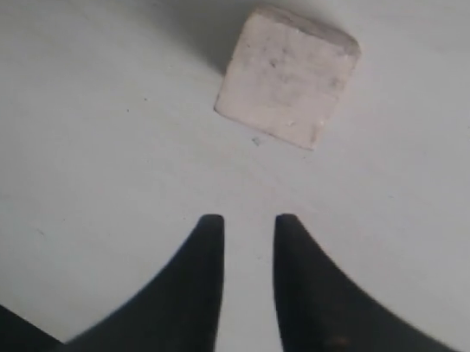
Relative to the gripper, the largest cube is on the right.
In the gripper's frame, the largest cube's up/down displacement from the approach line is 42 mm up.
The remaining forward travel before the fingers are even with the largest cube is 38 mm.
